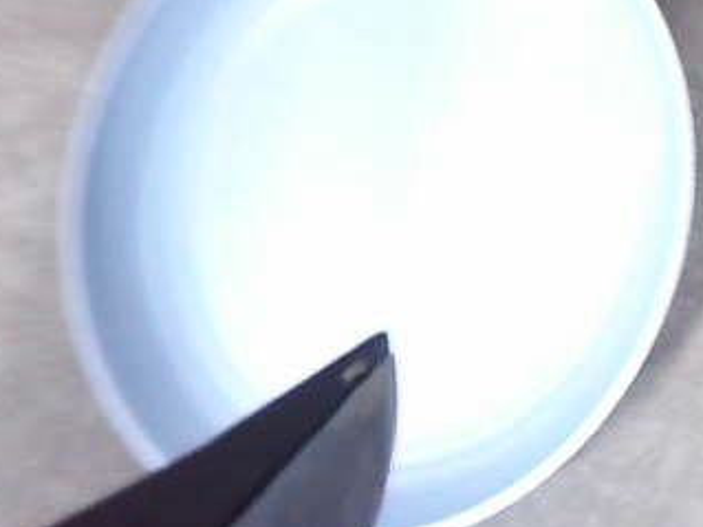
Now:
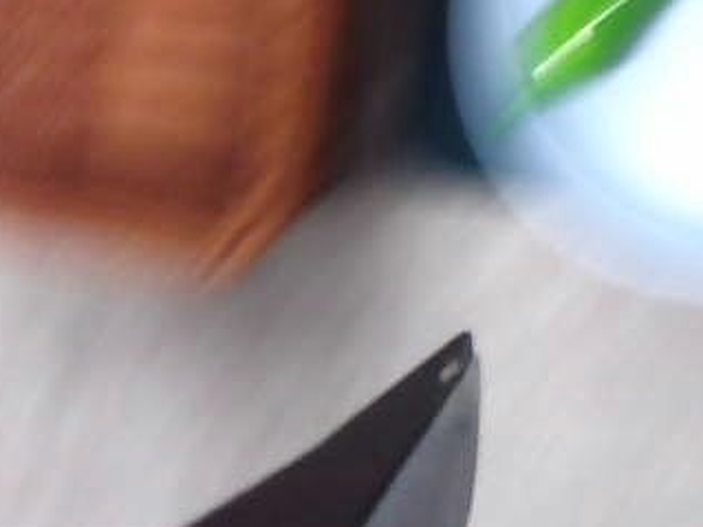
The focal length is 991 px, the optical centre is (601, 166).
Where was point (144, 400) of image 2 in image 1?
out of view
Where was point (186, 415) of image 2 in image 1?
out of view
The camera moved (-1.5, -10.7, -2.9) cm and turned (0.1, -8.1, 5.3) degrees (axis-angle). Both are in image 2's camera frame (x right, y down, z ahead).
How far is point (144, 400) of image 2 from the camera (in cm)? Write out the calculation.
Same point in image 1: out of view, so can't triangulate
Estimated depth ≈ 44.3 cm
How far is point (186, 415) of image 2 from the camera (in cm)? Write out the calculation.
Same point in image 1: out of view, so can't triangulate
Estimated depth ≈ 43.1 cm
